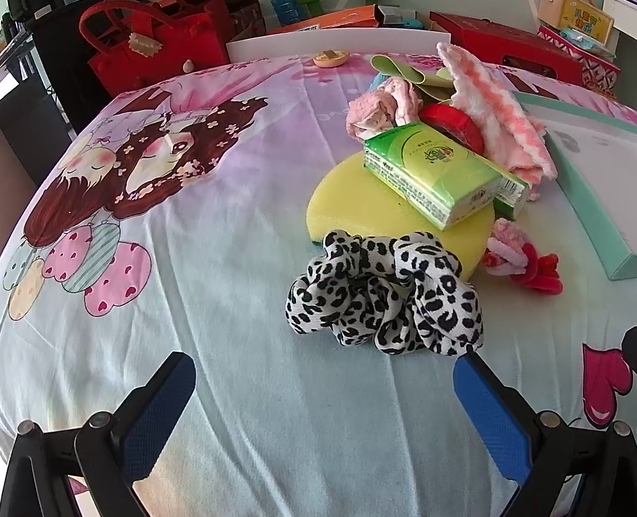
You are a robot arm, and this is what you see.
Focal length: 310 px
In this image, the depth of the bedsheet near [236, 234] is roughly 7.7 in.
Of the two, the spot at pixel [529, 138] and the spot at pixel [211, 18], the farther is the spot at pixel [211, 18].
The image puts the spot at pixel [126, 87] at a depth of 19.1 in.
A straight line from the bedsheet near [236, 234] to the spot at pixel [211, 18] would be 18.1 in long.
